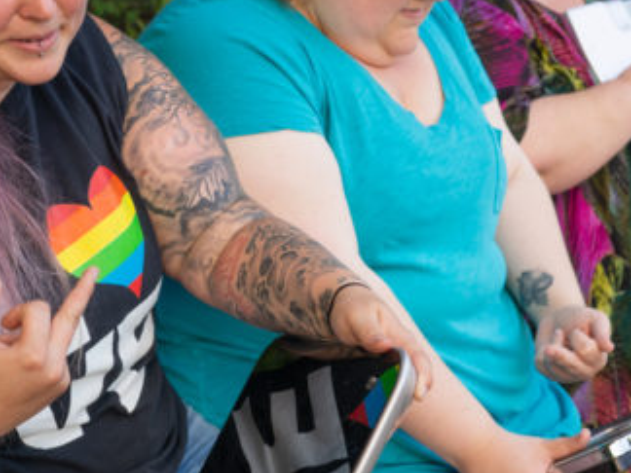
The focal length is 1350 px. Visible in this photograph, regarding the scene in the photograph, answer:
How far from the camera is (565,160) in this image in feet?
9.03

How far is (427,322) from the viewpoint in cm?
229

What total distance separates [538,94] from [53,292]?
1.42m

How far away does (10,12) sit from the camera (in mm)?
1691

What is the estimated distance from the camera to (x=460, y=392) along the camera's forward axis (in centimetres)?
213

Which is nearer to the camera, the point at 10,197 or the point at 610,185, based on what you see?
the point at 10,197

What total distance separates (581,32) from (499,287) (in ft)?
2.69

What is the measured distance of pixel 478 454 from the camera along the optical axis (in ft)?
6.88

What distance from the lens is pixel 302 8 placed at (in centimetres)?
231

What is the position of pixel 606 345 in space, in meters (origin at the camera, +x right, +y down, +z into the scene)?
(0.49, 0.18, 2.32)

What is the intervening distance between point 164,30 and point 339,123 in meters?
0.34

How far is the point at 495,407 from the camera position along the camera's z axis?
93.7 inches

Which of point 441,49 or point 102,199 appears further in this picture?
point 441,49

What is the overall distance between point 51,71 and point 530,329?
1.16 meters

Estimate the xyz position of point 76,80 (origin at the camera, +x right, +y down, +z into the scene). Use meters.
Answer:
(-0.35, -0.23, 1.93)

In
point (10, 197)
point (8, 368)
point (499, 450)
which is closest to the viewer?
point (8, 368)

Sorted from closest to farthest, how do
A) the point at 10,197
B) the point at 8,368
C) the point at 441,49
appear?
the point at 8,368, the point at 10,197, the point at 441,49

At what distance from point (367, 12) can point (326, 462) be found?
30.9 inches

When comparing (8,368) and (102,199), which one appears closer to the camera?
(8,368)

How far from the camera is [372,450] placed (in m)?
1.75

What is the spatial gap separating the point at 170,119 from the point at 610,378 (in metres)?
1.25

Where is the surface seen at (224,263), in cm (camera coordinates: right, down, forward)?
(-13, 4, 198)

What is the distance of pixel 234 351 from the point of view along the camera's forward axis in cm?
216
